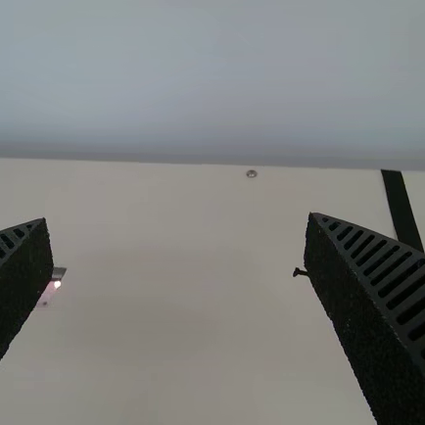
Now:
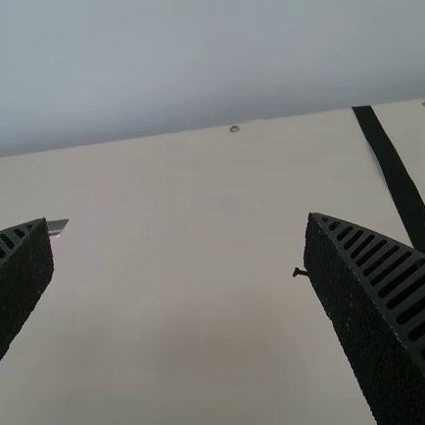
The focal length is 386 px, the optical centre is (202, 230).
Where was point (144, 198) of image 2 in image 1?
[149, 255]
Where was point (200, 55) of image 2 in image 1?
[225, 82]
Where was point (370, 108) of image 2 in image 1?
[400, 174]
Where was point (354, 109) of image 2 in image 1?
[383, 172]
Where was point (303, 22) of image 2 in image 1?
[344, 67]
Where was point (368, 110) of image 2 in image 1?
[397, 175]
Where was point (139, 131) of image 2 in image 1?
[148, 148]
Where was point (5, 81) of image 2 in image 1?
[6, 76]
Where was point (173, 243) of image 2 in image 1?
[177, 328]
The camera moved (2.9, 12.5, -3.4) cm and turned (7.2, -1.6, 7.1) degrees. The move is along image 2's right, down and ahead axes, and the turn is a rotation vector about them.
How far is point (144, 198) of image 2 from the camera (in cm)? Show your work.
Match in image 1: (149, 255)
Lens distortion: small
Corrected for the turn = (149, 255) rotated by (-7.2, 1.6, -7.1) degrees = (166, 310)
Disparity in y = 310 - 198 = 112 px
Pixels from centre = 310 - 230 = 80 px
Depth = (focal length × move down - pixels from centre × move ahead) / disparity = (386 × 12.5 - 80 × (-3.4)) / 112 = (4825 - (-272)) / 112 = 5097 / 112 = 45.5 cm
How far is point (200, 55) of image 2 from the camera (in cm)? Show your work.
Match in image 1: (225, 82)
Lens distortion: small
Corrected for the turn = (225, 82) rotated by (-7.2, 1.6, -7.1) degrees = (220, 133)
Disparity in y = 133 - 55 = 78 px
Pixels from centre = 133 - 230 = -97 px
Depth = (focal length × move down - pixels from centre × move ahead) / disparity = (386 × 12.5 - (-97) × (-3.4)) / 78 = (4825 - 329.8) / 78 = 4495.2 / 78 = 57.6 cm
